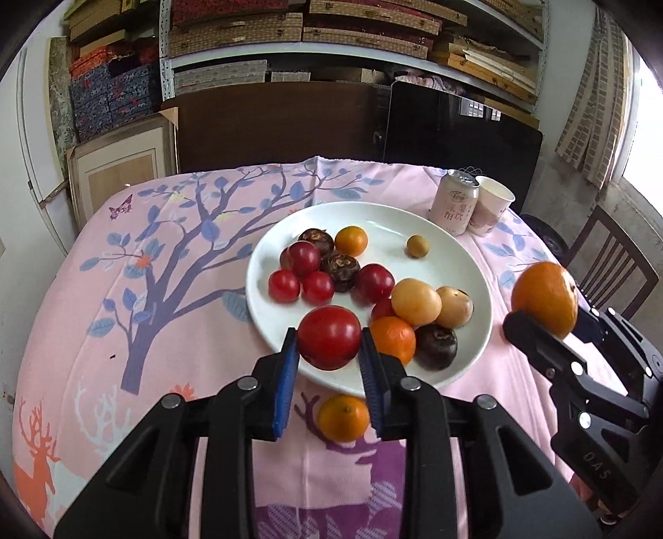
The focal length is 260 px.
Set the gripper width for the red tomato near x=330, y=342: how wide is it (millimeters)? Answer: 28
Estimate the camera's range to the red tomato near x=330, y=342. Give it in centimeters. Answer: 10.7
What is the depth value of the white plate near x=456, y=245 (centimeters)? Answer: 29.5
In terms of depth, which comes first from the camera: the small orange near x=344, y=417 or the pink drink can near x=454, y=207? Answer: small orange
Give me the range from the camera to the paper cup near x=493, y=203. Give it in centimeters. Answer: 31.8
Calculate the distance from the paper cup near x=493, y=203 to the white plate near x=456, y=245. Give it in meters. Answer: 0.114
